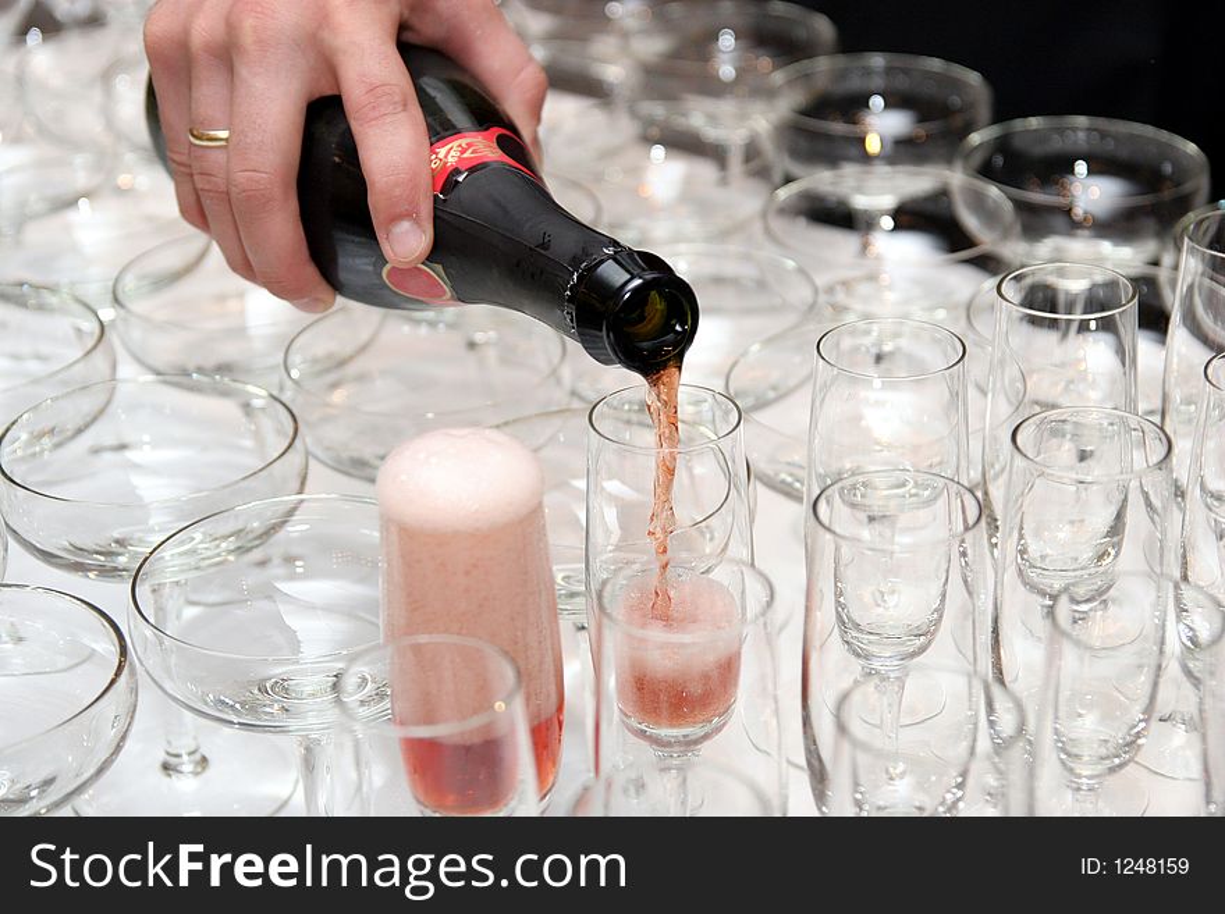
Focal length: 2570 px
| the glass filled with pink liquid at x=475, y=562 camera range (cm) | 71.5 |
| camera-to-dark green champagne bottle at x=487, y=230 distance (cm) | 84.5 |
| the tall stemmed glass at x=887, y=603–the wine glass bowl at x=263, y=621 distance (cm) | 23.0 |
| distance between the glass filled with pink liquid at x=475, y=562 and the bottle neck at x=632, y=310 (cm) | 12.2 |
